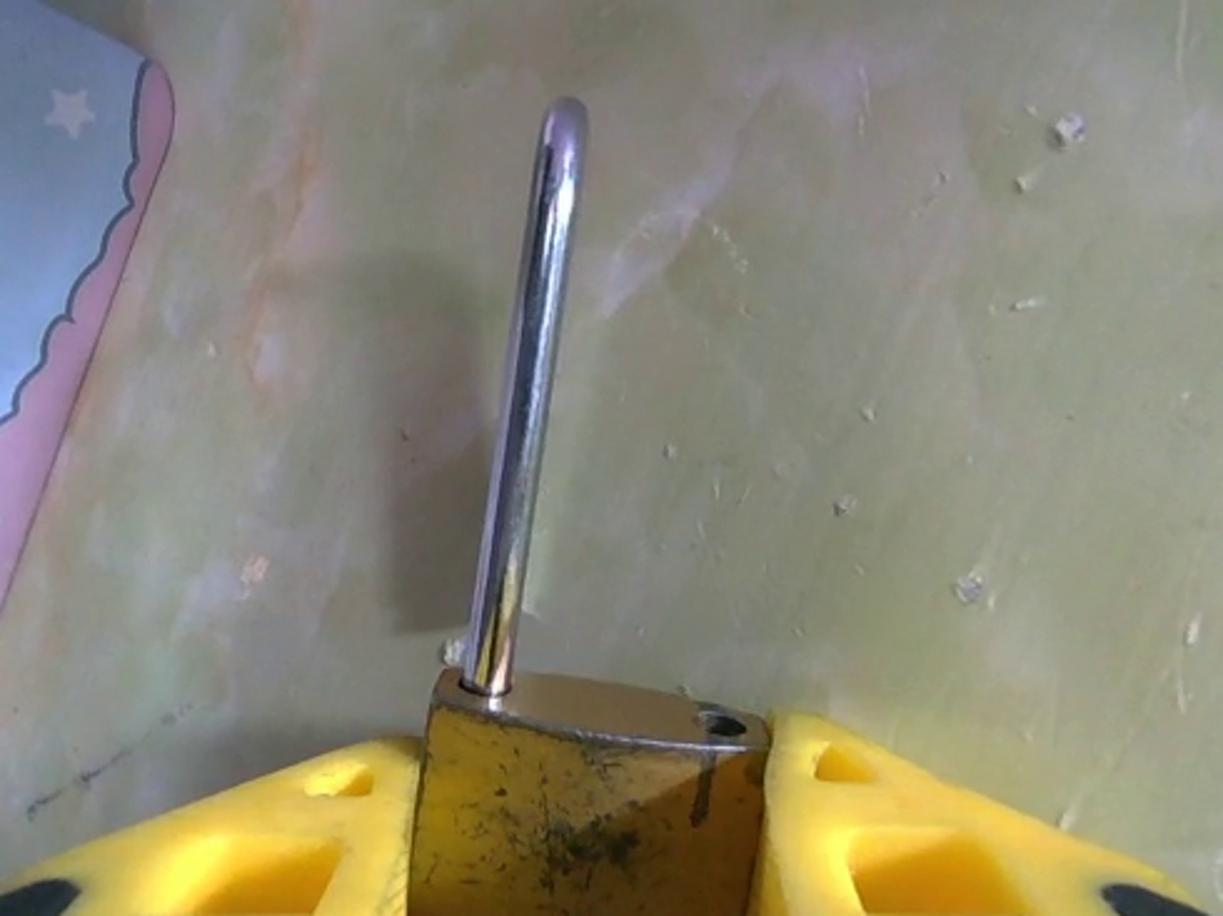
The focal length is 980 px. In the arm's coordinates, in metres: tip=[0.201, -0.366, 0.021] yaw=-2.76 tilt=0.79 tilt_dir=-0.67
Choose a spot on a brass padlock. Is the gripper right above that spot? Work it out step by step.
Brass padlock: at (587, 814)
Where the gripper would land: (580, 720)
Error right in the picture ≈ 0.007 m
Error up in the picture ≈ -0.005 m
Picture right, in the arm's axes = (cos(yaw), sin(yaw)) = (cos(-2.76), sin(-2.76)) = (-0.928, -0.372)
Picture up, in the arm's axes = (-sin(yaw), cos(yaw)) = (0.372, -0.928)
Move = error right × picture right + error up × picture up = 0.007 × (-0.928, -0.372) + (-0.005) × (0.372, -0.928) = (-0.008, 0.002) m
Goal = tip + move = (0.201, -0.366) + (-0.008, 0.002) = (0.193, -0.364) m
Distance to move = √((-0.008)² + 0.002²) = 0.008 m
Lined up (within 0.02 m)? 0.008 < 0.02, so yes
